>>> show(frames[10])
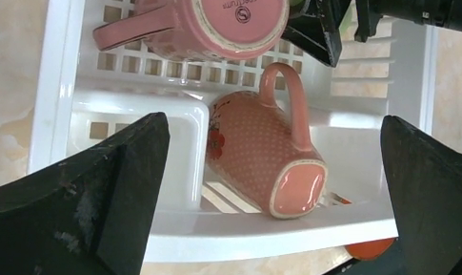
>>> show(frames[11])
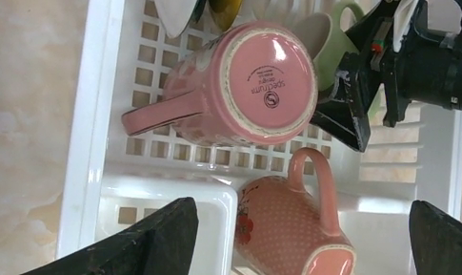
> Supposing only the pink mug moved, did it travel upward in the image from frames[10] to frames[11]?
no
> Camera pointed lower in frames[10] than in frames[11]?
yes
